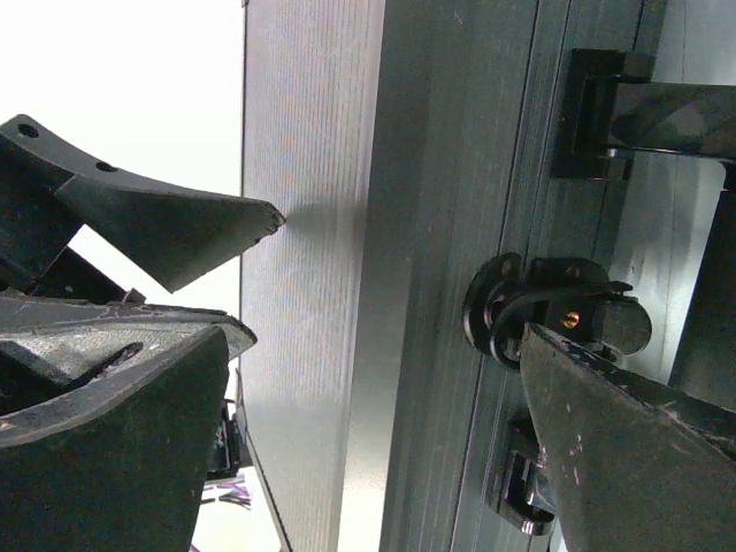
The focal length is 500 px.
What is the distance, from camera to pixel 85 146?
70.6 cm

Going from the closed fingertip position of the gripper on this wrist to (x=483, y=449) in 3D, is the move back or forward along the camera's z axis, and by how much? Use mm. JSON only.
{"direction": "forward", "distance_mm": 20}

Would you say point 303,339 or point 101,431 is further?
point 303,339

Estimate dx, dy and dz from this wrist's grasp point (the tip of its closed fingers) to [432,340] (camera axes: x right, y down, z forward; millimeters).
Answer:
(18, 2, -2)

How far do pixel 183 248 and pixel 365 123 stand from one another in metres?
0.13

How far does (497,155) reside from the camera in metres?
0.14

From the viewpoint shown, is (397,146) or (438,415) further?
(438,415)

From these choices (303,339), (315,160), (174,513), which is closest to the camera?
(174,513)

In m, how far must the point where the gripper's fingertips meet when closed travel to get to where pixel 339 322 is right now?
0.02

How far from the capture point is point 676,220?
159 mm

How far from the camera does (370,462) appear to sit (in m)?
0.16

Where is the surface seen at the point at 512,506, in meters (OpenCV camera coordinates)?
(0.051, 0.082, 0.173)

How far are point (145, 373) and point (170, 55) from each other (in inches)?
29.82

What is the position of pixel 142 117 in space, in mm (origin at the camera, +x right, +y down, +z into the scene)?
(-333, -233, 729)

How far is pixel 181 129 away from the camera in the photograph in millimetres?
754

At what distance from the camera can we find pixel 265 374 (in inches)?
10.71

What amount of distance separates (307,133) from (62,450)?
0.14m

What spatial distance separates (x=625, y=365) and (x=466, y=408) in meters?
0.07

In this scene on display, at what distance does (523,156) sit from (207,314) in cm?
10.8

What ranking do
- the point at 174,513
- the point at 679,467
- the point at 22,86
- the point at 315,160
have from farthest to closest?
the point at 22,86, the point at 315,160, the point at 174,513, the point at 679,467

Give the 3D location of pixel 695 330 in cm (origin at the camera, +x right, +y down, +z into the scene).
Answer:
(9.0, 1.5, 13.4)

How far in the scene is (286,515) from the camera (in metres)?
0.24

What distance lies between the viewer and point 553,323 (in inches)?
5.93

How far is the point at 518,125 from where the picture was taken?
0.14 metres

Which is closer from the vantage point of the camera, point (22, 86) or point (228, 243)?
point (228, 243)

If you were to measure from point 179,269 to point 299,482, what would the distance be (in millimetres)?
113

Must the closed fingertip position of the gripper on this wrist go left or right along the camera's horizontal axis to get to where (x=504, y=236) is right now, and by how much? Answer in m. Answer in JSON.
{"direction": "right", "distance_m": 0.039}
